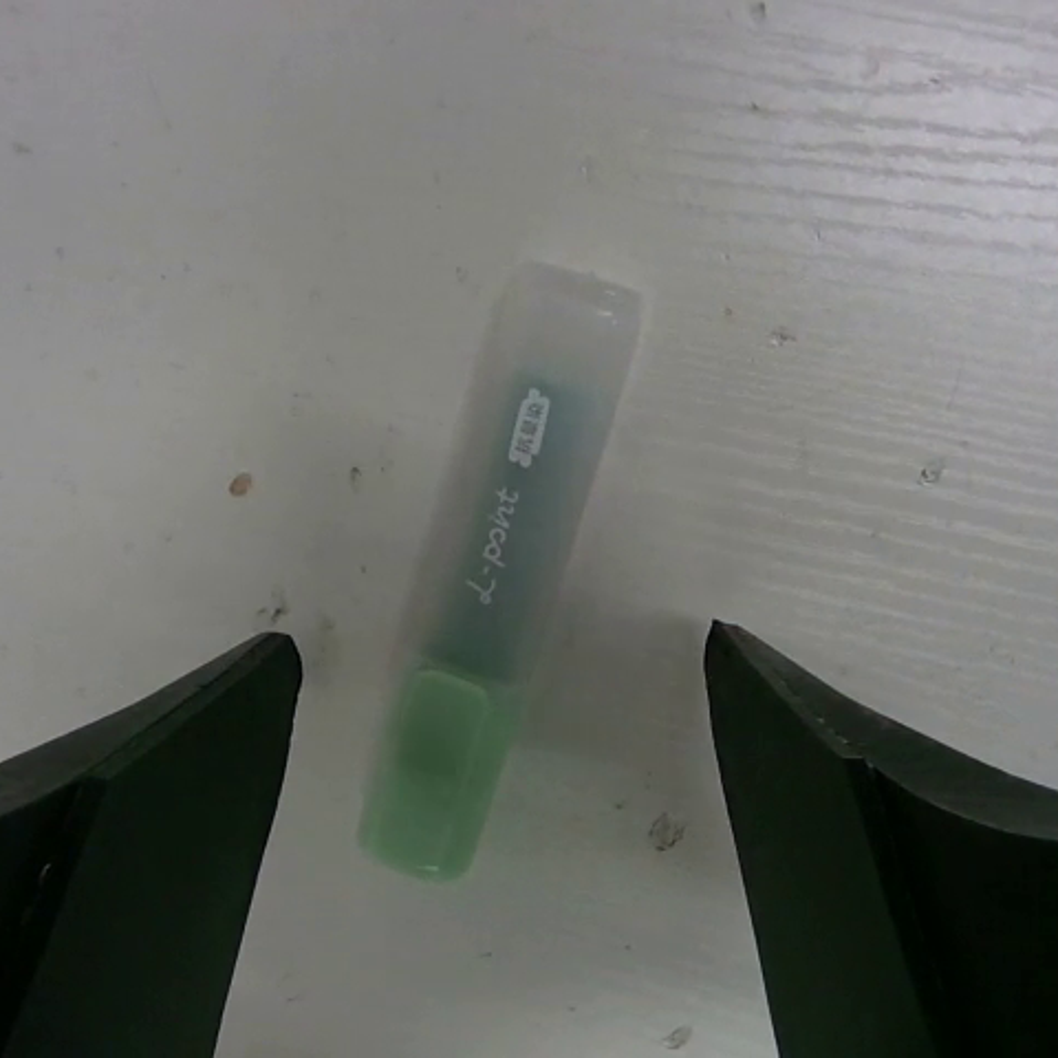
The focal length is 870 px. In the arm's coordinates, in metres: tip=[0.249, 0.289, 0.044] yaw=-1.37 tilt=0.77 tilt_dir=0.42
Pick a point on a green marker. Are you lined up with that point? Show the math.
Green marker: pixel (563, 336)
Spot straight below the gripper: (522, 624)
Error right in the image ≈ 0.008 m
Error up in the image ≈ 0.054 m
Image right, in the arm's axes = (cos(yaw), sin(yaw)) = (cos(-1.37), sin(-1.37)) = (0.199, -0.980)
Image up, in the arm's axes = (-sin(yaw), cos(yaw)) = (0.980, 0.199)
Move = error right * image right + error up * image up = 0.008 * (0.199, -0.980) + 0.054 * (0.980, 0.199) = (0.055, 0.003) m
Goal = tip + move = (0.249, 0.289) + (0.055, 0.003) = (0.304, 0.292) m
Length of the move = sqrt(0.055^2 + 0.003^2) = 0.055 m
Lined up (within 0.02 m)? 0.055 >= 0.02, so no
